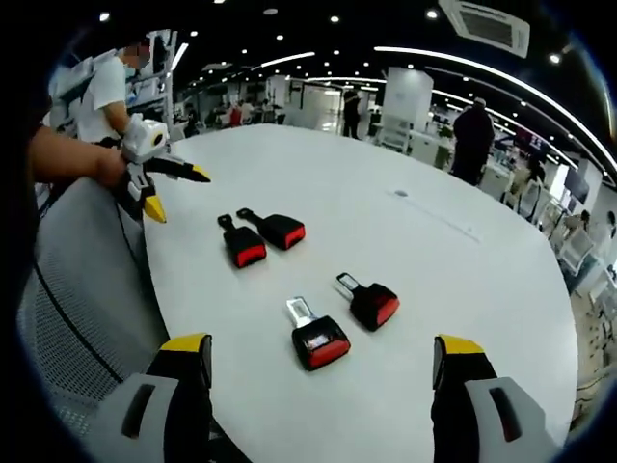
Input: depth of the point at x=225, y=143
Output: About 113.1 cm
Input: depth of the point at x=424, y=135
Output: About 261.4 cm
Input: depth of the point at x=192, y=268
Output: About 28.2 cm
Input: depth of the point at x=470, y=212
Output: About 50.2 cm
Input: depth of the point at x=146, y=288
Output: About 24.8 cm
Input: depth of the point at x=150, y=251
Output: About 30.4 cm
